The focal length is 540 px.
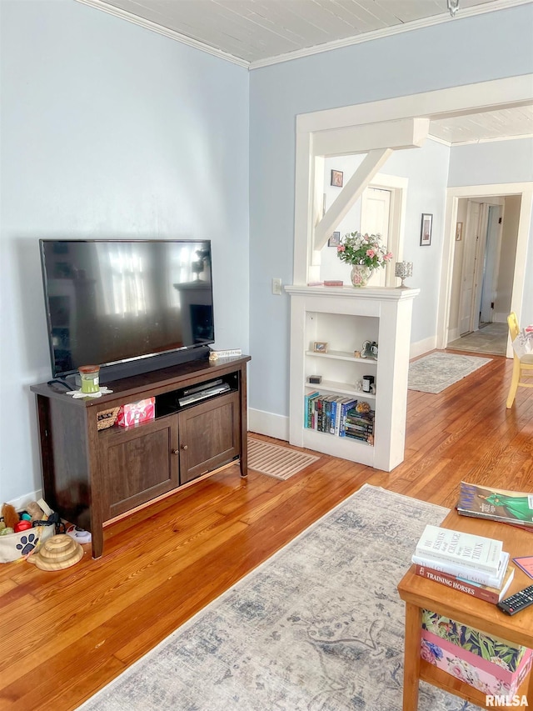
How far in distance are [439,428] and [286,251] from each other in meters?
1.89

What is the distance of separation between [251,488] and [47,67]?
8.18 feet

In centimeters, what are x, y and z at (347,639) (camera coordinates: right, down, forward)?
(31, 107, 202)

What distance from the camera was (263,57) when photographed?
3.62 m

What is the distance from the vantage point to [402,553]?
2578 millimetres

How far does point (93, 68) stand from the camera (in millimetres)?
2791

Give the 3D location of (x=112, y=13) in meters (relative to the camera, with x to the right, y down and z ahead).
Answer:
(-0.82, -1.80, 2.83)

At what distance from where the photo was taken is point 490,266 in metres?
9.50

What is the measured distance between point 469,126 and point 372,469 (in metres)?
4.20

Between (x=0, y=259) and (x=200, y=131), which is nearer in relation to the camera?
(x=0, y=259)

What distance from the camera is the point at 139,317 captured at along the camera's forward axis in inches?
112

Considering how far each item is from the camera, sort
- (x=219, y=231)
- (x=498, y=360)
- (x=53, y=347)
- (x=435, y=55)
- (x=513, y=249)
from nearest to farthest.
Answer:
(x=53, y=347)
(x=435, y=55)
(x=219, y=231)
(x=498, y=360)
(x=513, y=249)

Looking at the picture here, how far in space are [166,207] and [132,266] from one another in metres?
0.73

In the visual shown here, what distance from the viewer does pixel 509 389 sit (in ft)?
17.7

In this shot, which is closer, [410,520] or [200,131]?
[410,520]

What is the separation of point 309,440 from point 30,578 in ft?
6.71

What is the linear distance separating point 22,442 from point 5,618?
880 mm

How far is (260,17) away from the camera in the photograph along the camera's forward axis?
2965mm

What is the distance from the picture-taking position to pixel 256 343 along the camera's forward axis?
4117 mm

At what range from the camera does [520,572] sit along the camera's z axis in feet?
5.23

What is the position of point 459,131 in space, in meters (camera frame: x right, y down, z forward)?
(2.18, -2.53, 6.04)

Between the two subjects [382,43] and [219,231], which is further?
[219,231]

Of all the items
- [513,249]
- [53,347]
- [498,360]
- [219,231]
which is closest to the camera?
[53,347]
